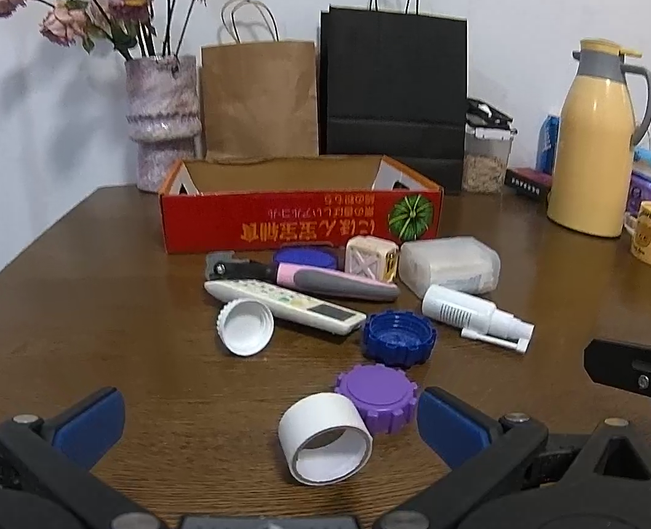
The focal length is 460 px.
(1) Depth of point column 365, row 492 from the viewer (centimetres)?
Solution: 22.0cm
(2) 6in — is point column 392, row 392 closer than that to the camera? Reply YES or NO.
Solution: NO
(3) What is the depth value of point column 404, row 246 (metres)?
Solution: 0.448m
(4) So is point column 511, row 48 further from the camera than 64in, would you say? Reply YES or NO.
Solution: NO
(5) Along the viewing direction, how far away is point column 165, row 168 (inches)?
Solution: 29.2in
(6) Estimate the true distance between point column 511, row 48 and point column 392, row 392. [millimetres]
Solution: 863mm
